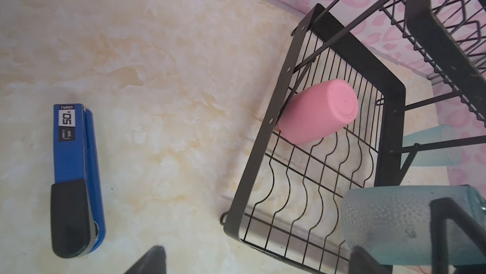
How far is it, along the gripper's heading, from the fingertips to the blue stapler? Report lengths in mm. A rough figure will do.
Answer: Roughly 107 millimetres
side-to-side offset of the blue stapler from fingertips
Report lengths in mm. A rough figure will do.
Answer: Left 173 millimetres
